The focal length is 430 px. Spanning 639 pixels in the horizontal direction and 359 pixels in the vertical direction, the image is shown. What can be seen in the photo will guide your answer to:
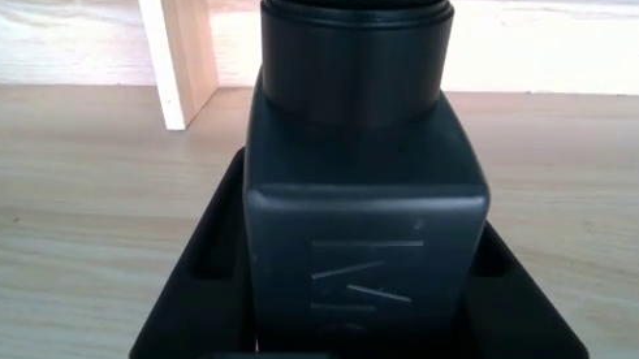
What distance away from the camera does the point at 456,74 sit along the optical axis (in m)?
0.407

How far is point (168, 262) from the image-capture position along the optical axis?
0.233m

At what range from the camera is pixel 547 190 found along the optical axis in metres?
0.284

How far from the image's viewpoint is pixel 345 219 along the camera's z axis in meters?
0.062

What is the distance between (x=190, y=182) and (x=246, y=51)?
178mm

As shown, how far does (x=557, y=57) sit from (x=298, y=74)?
39.8 cm

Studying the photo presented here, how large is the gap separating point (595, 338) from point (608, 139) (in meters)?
0.200

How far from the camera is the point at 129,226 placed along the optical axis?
0.845 ft

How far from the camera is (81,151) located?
334mm

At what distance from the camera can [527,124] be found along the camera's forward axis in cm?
35.9

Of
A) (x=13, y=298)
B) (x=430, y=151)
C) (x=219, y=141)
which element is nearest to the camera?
(x=430, y=151)

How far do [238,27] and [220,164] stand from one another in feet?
0.529

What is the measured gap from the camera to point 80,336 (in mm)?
195

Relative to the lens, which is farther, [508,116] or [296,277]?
[508,116]

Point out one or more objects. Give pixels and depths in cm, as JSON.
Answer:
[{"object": "dark grey squarish bottle", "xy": [363, 194], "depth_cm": 6.2}]

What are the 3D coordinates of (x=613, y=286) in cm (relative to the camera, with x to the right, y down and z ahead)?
(14.6, 5.3, 21.8)

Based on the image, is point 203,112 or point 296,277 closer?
point 296,277

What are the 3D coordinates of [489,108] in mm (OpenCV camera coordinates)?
(152, -63, 386)
